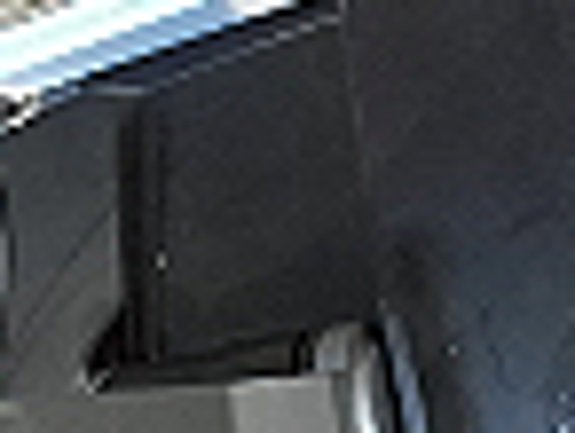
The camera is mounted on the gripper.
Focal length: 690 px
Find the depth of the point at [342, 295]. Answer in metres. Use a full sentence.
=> Seen from the camera, the point at [342, 295] lies at a depth of 0.452 metres.
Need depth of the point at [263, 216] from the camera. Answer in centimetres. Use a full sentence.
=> The distance from the camera to the point at [263, 216] is 49.8 centimetres.
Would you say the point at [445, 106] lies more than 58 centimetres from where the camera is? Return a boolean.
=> false
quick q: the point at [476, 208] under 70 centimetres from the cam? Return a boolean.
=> true
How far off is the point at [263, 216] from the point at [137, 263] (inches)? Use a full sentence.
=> A string stretched from the point at [137, 263] to the point at [263, 216] would measure 4.0 inches.
